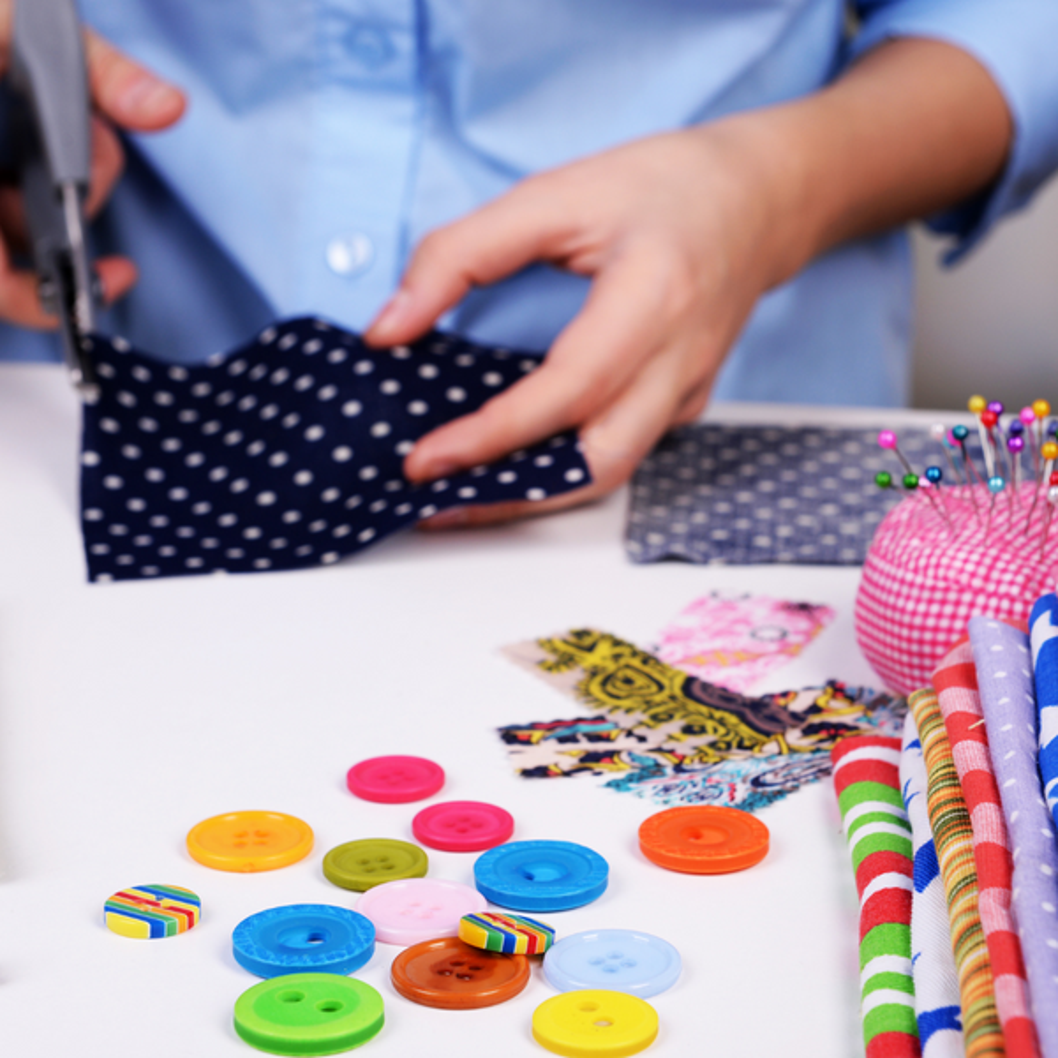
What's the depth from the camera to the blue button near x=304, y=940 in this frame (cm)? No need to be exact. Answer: around 39 centimetres
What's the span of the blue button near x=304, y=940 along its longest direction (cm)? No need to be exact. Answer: around 3 centimetres
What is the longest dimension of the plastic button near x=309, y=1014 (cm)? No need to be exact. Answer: around 3 centimetres
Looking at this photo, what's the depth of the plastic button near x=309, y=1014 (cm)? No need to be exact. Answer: around 36 centimetres
